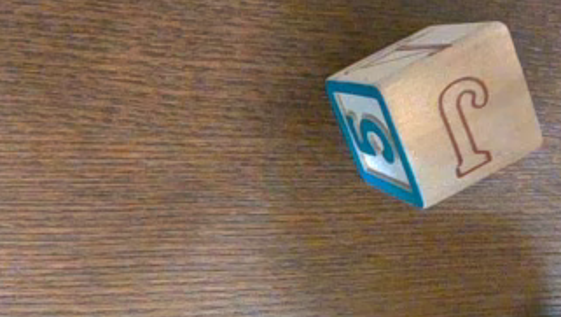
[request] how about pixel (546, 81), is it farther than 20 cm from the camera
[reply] no
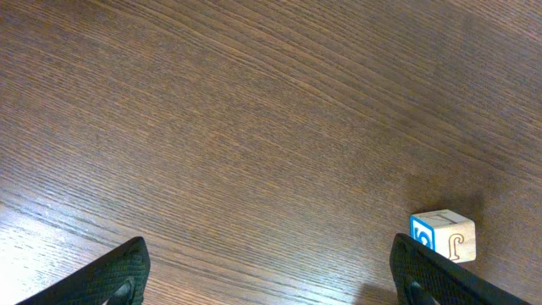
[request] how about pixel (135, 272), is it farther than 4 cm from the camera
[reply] yes
